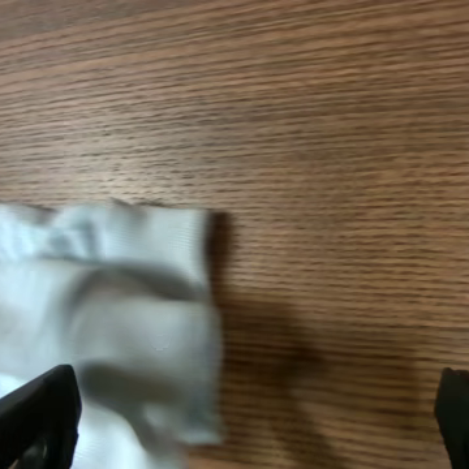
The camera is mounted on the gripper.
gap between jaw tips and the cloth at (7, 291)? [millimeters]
Roughly 111 mm

